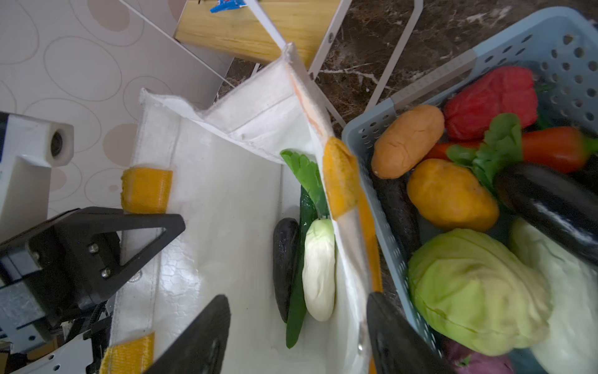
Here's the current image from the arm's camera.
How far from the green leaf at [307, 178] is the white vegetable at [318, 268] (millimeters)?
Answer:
about 109 mm
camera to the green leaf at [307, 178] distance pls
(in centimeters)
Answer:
about 25.5 cm
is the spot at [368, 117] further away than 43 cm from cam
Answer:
no
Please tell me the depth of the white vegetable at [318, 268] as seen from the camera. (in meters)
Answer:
about 0.267 m
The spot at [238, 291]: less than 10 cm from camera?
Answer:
no
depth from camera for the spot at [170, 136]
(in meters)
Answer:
about 0.193 m
